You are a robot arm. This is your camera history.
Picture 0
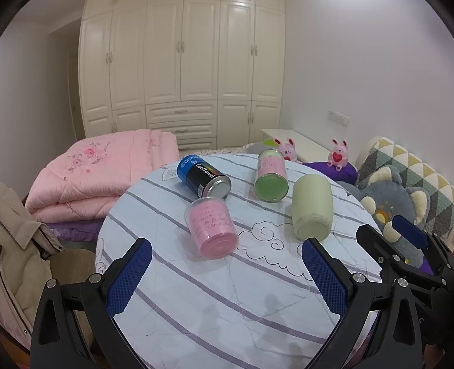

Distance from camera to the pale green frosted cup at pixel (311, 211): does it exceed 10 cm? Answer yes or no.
yes
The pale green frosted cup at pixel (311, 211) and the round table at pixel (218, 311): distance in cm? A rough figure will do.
19
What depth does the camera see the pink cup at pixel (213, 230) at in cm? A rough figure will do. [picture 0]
22
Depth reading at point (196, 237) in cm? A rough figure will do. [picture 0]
23
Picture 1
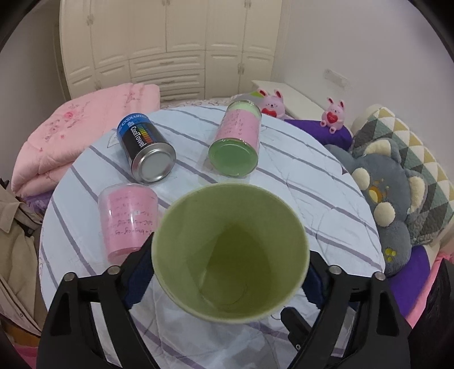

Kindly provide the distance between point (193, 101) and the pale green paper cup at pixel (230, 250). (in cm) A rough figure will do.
192
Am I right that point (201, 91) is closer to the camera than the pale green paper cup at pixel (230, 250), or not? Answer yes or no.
no
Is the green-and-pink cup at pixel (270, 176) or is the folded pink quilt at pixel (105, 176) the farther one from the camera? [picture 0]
folded pink quilt
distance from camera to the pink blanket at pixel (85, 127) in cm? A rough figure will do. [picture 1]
63
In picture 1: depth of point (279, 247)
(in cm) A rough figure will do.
11
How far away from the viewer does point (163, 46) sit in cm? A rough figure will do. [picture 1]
124
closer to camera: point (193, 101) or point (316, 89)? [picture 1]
point (316, 89)
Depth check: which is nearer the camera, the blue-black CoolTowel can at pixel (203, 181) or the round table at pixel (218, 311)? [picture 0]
round table
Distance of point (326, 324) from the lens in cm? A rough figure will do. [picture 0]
14
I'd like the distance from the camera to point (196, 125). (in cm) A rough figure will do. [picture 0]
196
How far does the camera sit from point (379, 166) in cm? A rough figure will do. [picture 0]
72
